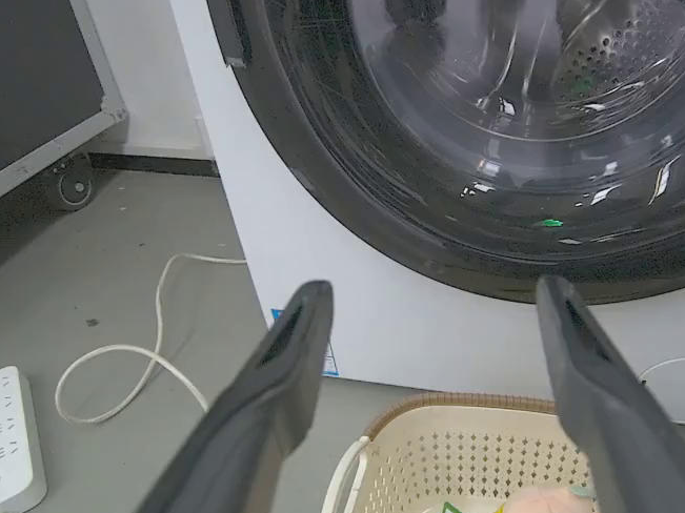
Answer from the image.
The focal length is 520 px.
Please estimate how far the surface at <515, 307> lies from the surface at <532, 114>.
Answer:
19.5 cm
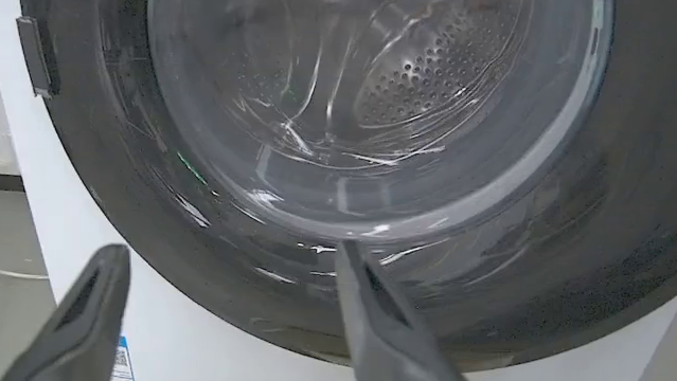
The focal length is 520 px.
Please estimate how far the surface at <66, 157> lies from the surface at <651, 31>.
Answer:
45.2 cm
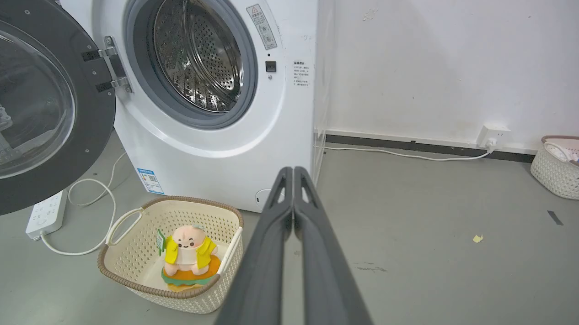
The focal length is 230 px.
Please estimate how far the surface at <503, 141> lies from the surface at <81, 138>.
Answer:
143.3 cm
